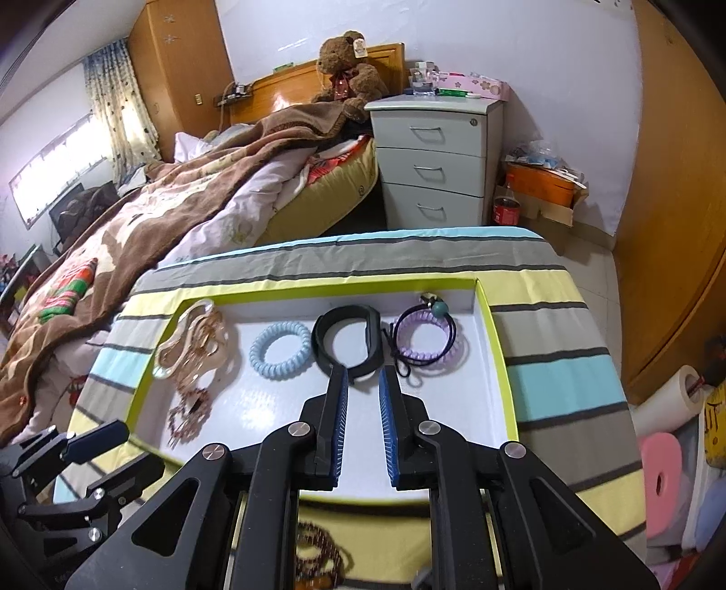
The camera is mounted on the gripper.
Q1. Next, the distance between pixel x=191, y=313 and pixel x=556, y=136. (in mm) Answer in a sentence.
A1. Pixel x=191, y=313 and pixel x=556, y=136 are 1326 millimetres apart.

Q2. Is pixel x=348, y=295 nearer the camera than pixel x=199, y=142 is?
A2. yes

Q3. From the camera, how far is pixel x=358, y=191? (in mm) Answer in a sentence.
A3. From where the picture was taken, pixel x=358, y=191 is about 912 millimetres away.

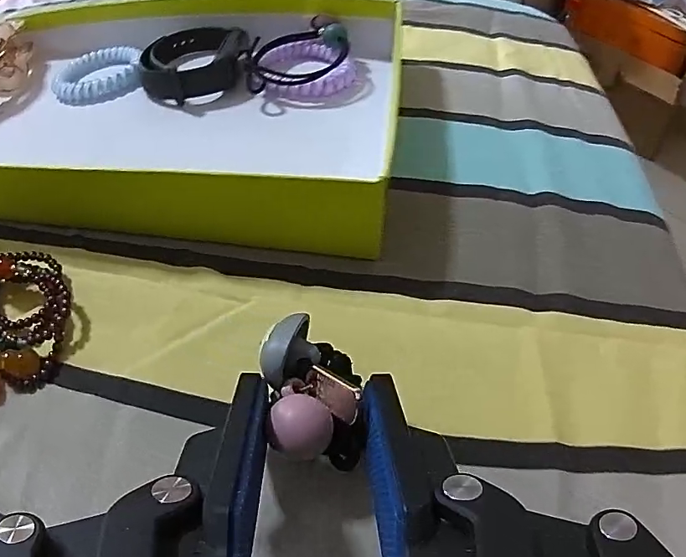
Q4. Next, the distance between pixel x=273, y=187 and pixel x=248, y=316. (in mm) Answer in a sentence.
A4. Pixel x=273, y=187 and pixel x=248, y=316 are 40 millimetres apart.

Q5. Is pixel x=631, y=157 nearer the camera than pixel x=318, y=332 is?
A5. no

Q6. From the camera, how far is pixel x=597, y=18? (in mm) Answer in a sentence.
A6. From where the picture was taken, pixel x=597, y=18 is about 898 millimetres away.

